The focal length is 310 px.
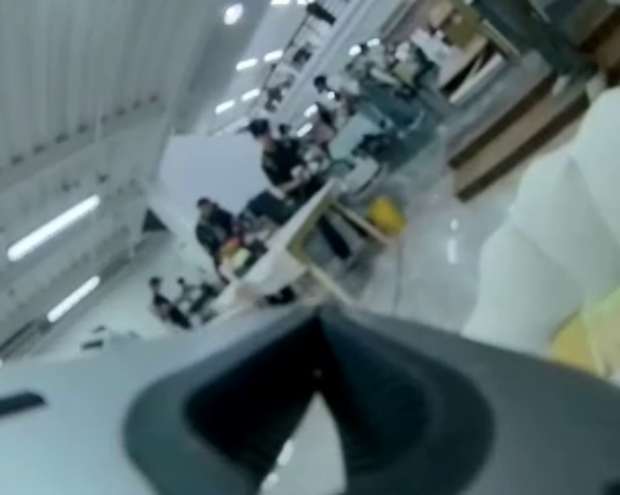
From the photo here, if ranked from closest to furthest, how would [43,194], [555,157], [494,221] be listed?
[555,157] < [494,221] < [43,194]

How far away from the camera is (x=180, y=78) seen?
8.735 feet

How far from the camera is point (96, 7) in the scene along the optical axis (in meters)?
1.41

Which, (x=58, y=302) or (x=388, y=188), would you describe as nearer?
(x=388, y=188)

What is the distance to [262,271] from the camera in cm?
185.0

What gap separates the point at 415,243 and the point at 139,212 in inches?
159.20

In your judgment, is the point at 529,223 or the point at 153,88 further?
the point at 153,88

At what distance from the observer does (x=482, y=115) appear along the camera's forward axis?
1.81m

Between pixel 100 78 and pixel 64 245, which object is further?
pixel 64 245

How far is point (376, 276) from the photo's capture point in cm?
220.9

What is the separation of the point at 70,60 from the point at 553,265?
9.397ft

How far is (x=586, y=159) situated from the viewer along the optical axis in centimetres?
45.0

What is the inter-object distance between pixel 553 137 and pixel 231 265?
2.10 meters

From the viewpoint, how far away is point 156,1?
1763 millimetres

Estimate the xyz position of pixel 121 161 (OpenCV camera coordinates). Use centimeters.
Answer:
(-242.4, -97.6, 346.6)

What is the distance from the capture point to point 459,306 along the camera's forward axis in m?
1.28

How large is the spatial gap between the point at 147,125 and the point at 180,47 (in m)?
0.99

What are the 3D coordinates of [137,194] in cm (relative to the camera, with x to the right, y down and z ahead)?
(-254.1, -67.4, 416.2)

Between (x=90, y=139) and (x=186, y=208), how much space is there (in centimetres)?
175.0

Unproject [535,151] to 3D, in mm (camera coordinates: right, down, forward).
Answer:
(1233, -454, 1384)

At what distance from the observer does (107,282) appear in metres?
4.55

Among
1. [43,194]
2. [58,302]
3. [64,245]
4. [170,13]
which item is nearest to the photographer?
[170,13]

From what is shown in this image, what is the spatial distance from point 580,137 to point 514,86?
1598 millimetres
